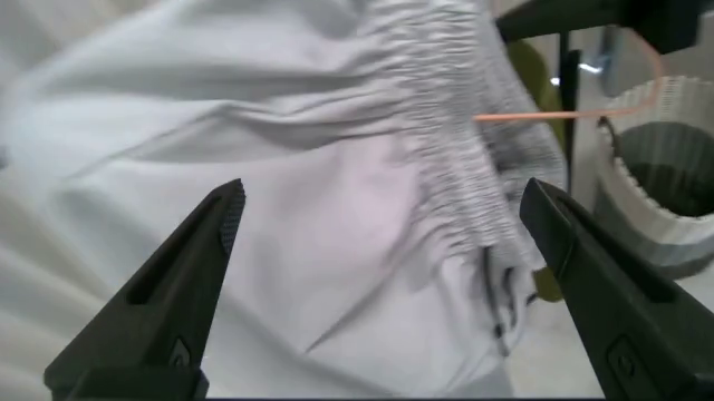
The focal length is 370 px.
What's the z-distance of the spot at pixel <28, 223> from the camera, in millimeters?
1018 mm
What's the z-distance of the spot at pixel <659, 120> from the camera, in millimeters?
1069 mm
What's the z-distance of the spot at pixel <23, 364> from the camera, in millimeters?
1190 mm
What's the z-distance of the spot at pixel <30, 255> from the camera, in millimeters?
1049 mm
